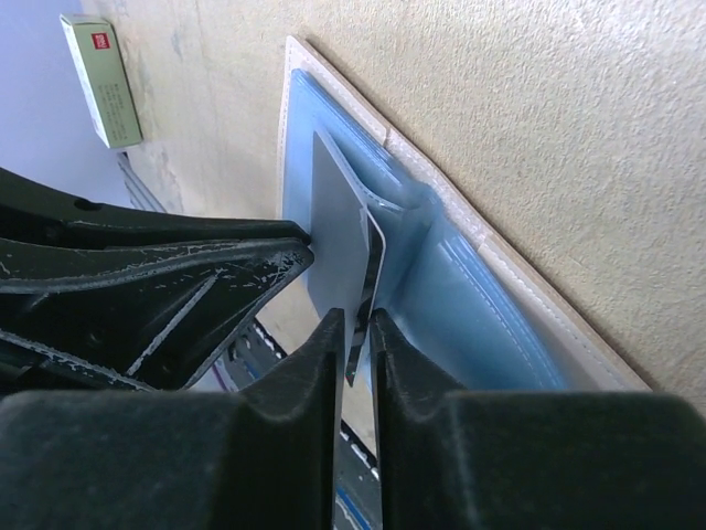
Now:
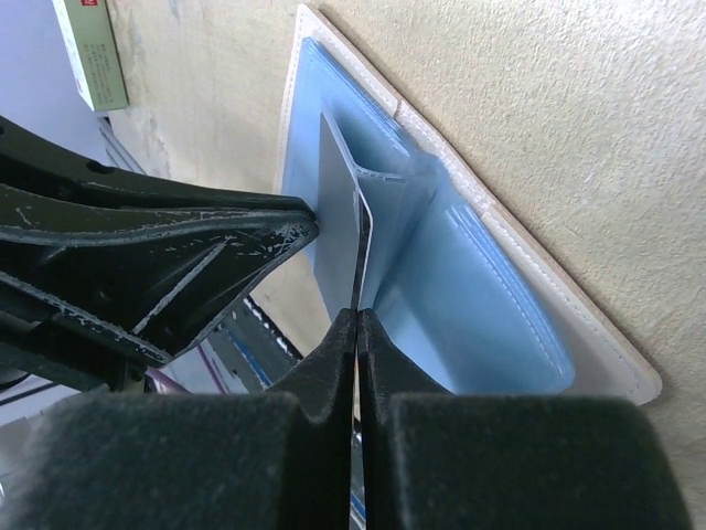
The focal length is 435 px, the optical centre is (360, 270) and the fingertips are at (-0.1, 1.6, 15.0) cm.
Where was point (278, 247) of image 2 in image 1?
[272, 277]
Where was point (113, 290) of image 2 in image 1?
[104, 332]
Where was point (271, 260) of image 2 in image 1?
[267, 290]
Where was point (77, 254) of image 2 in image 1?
[63, 299]
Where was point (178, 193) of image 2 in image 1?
[166, 226]
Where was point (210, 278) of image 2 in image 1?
[204, 313]
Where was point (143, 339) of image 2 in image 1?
[139, 380]
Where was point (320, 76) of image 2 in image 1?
[310, 107]
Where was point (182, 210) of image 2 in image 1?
[169, 246]
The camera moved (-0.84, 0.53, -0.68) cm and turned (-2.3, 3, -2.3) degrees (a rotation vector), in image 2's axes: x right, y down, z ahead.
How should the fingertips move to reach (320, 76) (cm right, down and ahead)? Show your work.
In image 1: (310, 107)
Lens distortion: small
Without the rotation = (310, 107) rotated by (2.3, -3, 2.3) degrees = (293, 83)
Parallax in x = 293 - 320 = -27 px
Pixels from centre = 293 - 360 = -67 px
Depth = (focal length × move right - pixels from centre × move ahead) / parallax = (435 × (-0.84) - (-67) × (-0.68)) / (-27) = (-365.4 - 45.56) / (-27) = -410.96 / (-27) = 15.2 cm
Right of the camera = (x - centre x) × depth / focal length = (320 - 360) × 15.2 / 435 = -1.4 cm
Down from the camera = (y - centre y) × depth / focal length = (76 - 270) × 15.2 / 435 = -6.8 cm
Offset = (right, down, depth) - fingertips = (-1.4, -6.8, 15.2) - (-0.1, 1.6, 15.0) = (-1.3, -8.4, 0.2) cm
Is that point where the fingertips would close? no
